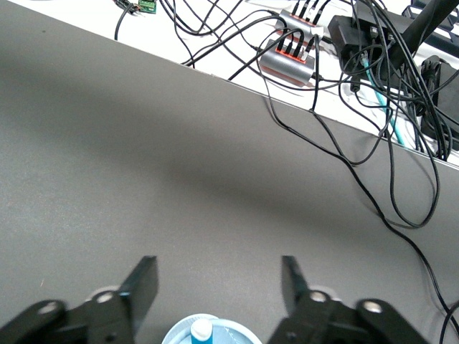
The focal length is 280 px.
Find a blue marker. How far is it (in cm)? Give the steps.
Location: (201, 331)
Edge pixels: (190, 331), (212, 331)
Size in the image = 212 − 190 = 22 px
True size ≈ 1.6 cm
Depth = focal length × true size ÷ size in the image = 280 × 1.6 ÷ 22 = 20.4 cm
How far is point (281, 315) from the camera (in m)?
0.31
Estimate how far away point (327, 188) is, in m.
0.40
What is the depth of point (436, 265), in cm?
38.6
